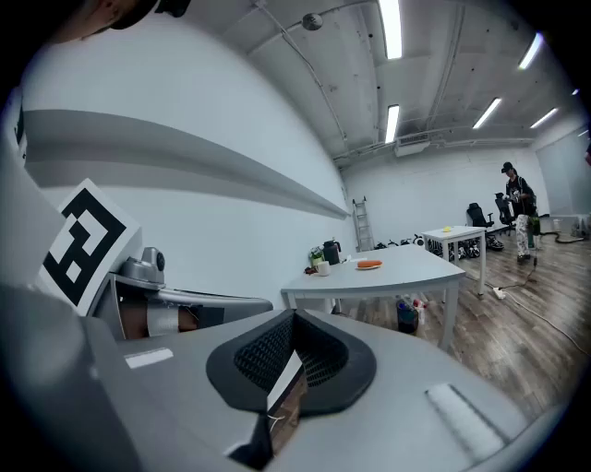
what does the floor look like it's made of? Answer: it looks like wood, or a wood-look laminate, in planks.
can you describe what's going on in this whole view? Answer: it's a wide fisheye view of a big white room with a wood-look floor and strip lights on the ceiling. there are white tables with a few items on them, a ladder against the back wall, and a person in dark clothes and a cap standing off to the right. grey and black gripper parts fill the foreground, with a black and white square tag on the left.
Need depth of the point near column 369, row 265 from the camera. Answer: 2.8 feet.
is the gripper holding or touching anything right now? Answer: no, it doesn't look like it's holding or touching any object.
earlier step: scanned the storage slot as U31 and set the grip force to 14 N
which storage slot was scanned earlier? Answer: the storage slot scanned was U31.
